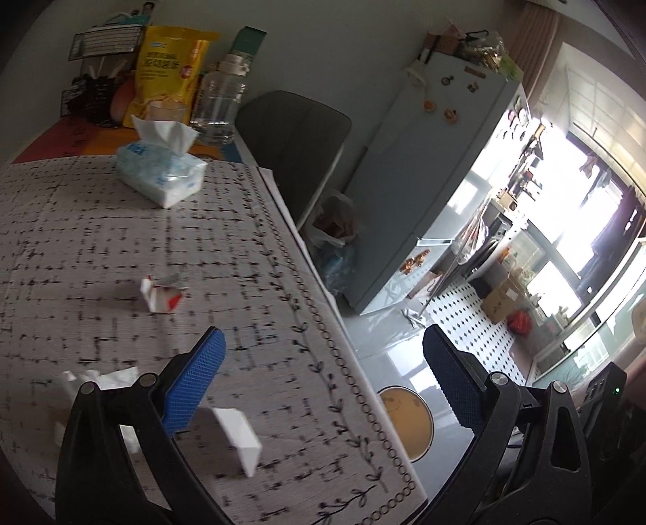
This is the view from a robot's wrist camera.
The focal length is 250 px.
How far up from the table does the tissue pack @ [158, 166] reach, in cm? 10.0 centimetres
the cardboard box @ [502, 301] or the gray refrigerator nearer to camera the gray refrigerator
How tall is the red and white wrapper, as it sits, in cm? 2.9 centimetres
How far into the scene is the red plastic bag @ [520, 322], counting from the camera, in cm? 207.0 centimetres
